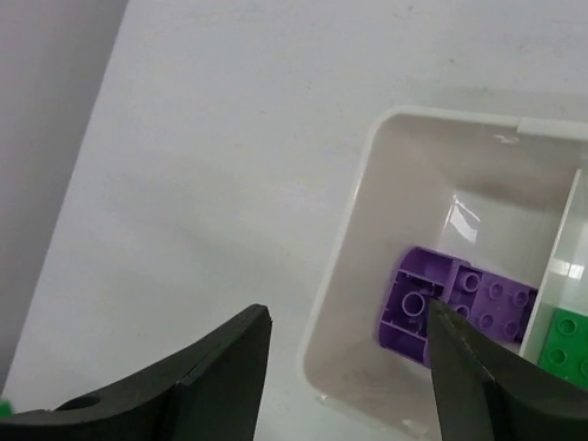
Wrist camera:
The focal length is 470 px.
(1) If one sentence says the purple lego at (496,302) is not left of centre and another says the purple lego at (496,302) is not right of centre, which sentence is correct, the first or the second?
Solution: the first
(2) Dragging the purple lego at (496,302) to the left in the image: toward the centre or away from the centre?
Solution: toward the centre
